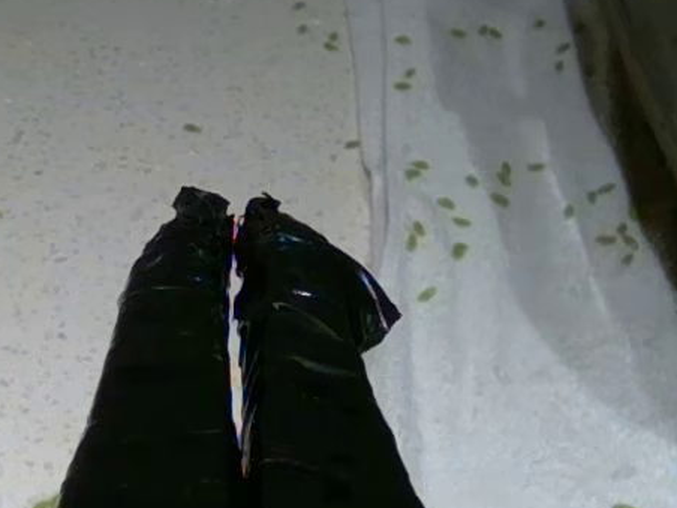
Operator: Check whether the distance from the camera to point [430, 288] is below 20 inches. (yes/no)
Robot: yes
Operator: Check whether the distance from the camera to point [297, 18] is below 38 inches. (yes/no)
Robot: yes
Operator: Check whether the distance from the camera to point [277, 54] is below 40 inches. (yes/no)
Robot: yes
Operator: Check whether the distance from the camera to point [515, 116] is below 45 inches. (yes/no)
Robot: yes
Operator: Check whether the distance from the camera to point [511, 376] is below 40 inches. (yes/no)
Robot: yes
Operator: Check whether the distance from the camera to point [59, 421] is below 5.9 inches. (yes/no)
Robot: no
